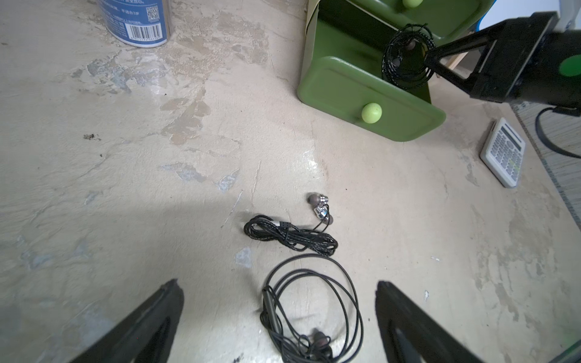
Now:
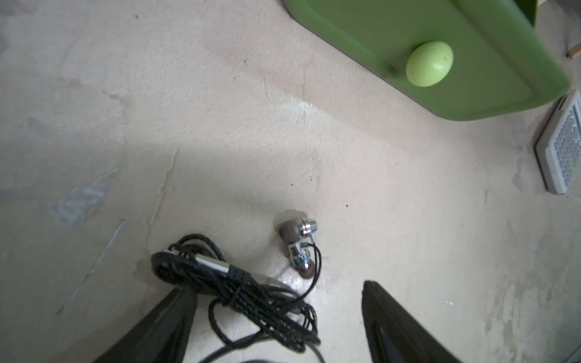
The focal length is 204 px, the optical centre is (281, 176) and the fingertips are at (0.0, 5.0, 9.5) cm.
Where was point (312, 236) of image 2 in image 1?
[328, 203]
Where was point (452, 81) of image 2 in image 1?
[388, 120]
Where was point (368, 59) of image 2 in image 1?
[343, 115]
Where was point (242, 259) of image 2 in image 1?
[293, 213]
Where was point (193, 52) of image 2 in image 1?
[262, 121]
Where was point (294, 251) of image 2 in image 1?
[317, 211]
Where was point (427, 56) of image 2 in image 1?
[368, 109]
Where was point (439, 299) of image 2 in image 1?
[426, 254]
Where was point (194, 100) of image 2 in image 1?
[265, 140]
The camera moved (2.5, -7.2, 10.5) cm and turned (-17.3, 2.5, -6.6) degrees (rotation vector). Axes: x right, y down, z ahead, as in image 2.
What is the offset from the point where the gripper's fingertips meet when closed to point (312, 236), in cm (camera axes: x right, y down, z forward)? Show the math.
Match in image 1: (328, 203)
Lens distortion: small
Corrected for the turn = (328, 203) rotated by (17.3, -2.5, 6.6) degrees = (319, 146)
Disparity in y = 146 - 236 = -90 px
Pixels from centre = 146 - 176 = -30 px
Depth = (focal length × move down - pixels from centre × move ahead) / disparity = (204 × (-7.2) - (-30) × 10.5) / (-90) = (-1468.8 - (-315)) / (-90) = -1153.8 / (-90) = 12.8 cm
Right of the camera ≈ 1.9 cm
Down from the camera ≈ 3.6 cm
From the fingertips = (right, down, depth) - fingertips = (1.9, 3.6, 12.8) - (0.0, 5.0, 9.5) = (1.9, -1.4, 3.3) cm
If I closed now, would that point be between the fingertips? no
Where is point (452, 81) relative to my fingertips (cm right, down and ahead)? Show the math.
Match in image 1: (388, 120)
Lens distortion: small
Corrected for the turn = (388, 120) rotated by (17.3, -2.5, 6.6) degrees = (400, 62)
Disparity in x = 400 - 452 = -52 px
Pixels from centre = 400 - 281 = 119 px
Depth = (focal length × move right - pixels from centre × move ahead) / disparity = (204 × 2.5 - 119 × 10.5) / (-52) = (510 - 1249.5) / (-52) = -739.5 / (-52) = 14.2 cm
Right of the camera ≈ 12.0 cm
Down from the camera ≈ -6.3 cm
From the fingertips = (right, down, depth) - fingertips = (12.0, -6.3, 14.2) - (0.0, 5.0, 9.5) = (12.0, -11.3, 4.7) cm
If I closed now, would that point be between the fingertips? no
